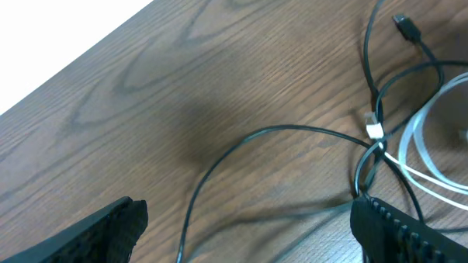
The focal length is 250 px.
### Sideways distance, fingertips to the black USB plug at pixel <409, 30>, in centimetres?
20.0 centimetres right.

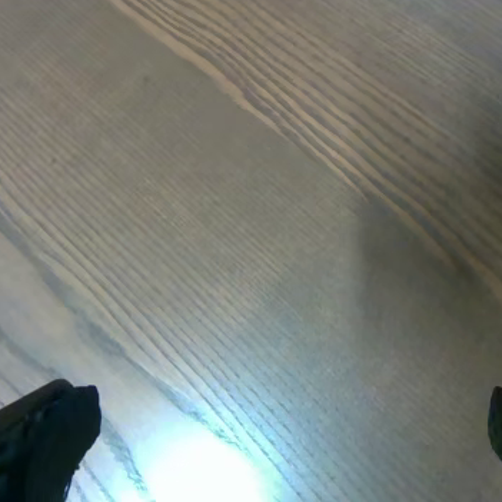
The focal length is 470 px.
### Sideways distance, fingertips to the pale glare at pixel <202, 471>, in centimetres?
6.1 centimetres left.

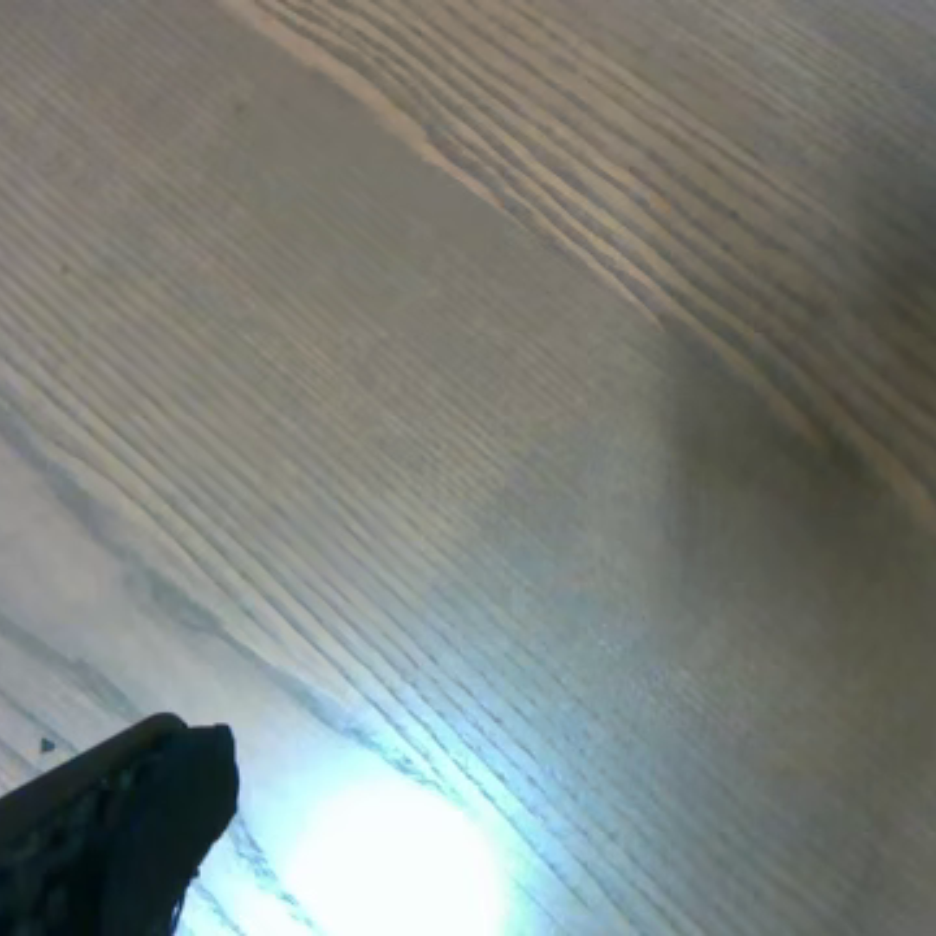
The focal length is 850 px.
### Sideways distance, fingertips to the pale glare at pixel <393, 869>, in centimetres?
7.0 centimetres left.

